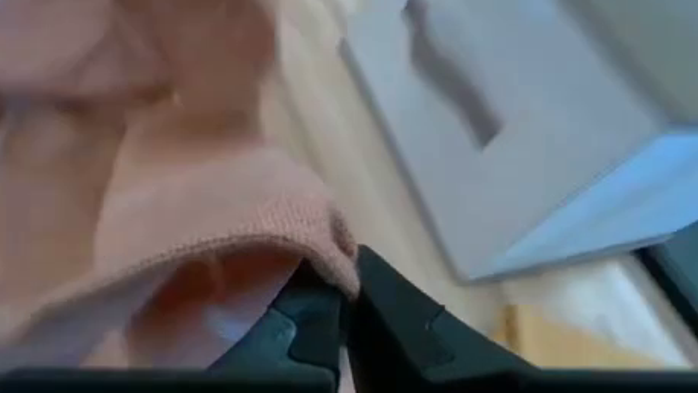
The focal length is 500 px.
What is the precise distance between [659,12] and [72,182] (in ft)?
1.854

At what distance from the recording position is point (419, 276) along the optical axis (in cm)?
39.8

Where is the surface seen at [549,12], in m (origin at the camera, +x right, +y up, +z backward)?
(0.123, 0.114, -0.317)

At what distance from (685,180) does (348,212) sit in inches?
9.16

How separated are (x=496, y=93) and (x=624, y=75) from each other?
89 millimetres

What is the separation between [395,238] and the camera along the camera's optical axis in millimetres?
409

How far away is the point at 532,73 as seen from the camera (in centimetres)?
33.1

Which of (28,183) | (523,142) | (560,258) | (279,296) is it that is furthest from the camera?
(560,258)

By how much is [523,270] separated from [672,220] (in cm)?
13.7

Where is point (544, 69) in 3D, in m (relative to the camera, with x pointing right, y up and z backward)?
(0.122, 0.080, -0.323)

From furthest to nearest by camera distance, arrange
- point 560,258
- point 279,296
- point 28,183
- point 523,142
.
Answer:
point 560,258 → point 523,142 → point 28,183 → point 279,296

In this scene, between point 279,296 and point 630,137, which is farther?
point 630,137

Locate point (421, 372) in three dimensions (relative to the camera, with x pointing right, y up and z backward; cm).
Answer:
(0.9, -2.1, -6.2)

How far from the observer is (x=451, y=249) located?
0.416 metres

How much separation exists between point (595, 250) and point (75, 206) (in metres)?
0.422

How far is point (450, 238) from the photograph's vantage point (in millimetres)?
416

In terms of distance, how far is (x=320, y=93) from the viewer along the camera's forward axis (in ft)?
1.534

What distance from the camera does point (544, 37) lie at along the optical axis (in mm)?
321

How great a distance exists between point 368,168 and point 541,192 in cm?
15.2

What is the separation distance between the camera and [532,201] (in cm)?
34.3

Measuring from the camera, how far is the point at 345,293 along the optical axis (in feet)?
0.275

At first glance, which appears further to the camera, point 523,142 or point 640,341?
point 640,341

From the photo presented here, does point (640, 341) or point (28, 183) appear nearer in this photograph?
point (28, 183)
